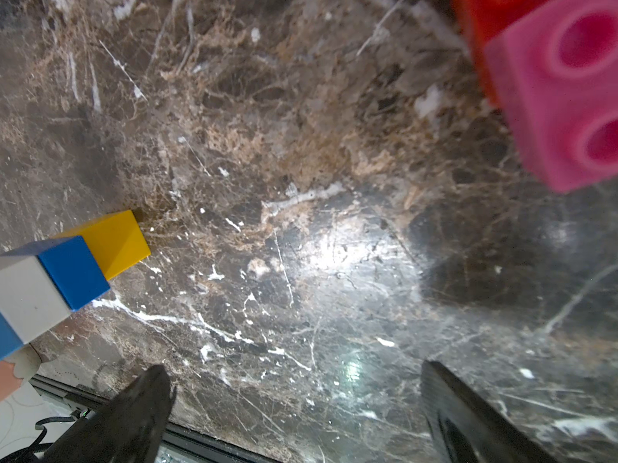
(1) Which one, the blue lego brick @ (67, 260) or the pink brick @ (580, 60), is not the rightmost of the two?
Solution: the blue lego brick
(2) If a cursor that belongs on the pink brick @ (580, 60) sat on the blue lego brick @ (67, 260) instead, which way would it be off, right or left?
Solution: left
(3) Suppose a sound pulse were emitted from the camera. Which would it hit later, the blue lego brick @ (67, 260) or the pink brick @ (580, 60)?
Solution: the blue lego brick
